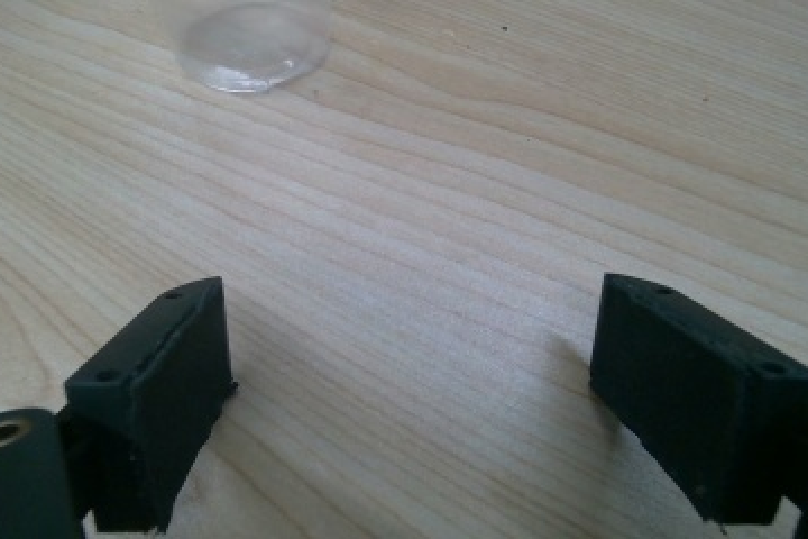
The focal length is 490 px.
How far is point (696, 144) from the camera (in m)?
0.135
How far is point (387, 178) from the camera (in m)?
0.129
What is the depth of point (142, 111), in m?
0.141
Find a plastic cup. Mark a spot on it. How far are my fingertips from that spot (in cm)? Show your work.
Where the fingertips would meet: at (408, 297), depth ≈ 11.2 cm
Plastic cup: at (250, 43), depth ≈ 15.3 cm
Ahead = object depth - fingertip depth = 15.3 - 11.2 = 4.1 cm
Right of the fingertips ≈ -4.6 cm
Down from the fingertips ≈ -7.8 cm
Straight-line distance = sqrt(ahead^2 + right^2 + down^2) = sqrt(4.1^2 + (-4.6)^2 + (-7.8)^2) = 9.9 cm
